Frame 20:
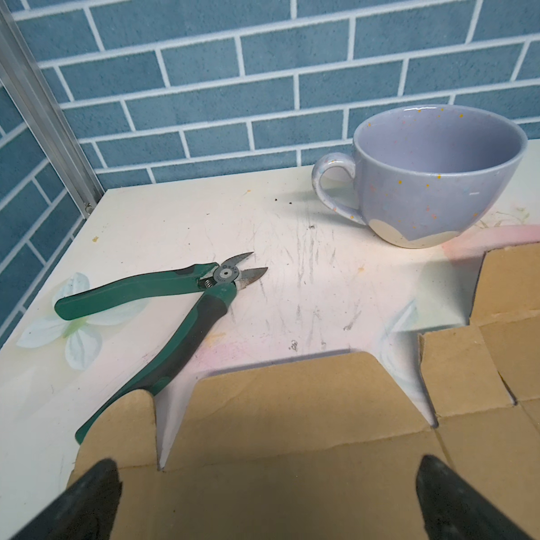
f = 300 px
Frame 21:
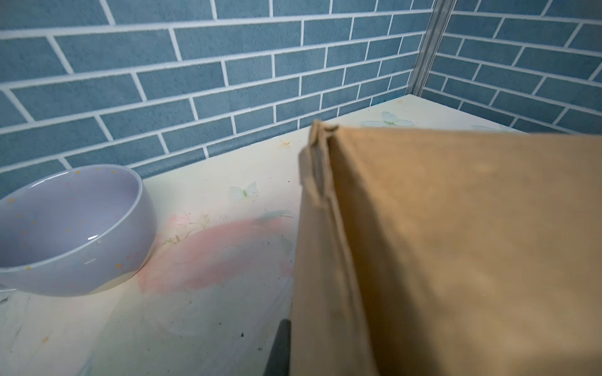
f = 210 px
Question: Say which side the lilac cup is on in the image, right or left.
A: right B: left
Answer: B

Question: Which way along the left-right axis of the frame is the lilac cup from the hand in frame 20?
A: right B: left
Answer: A

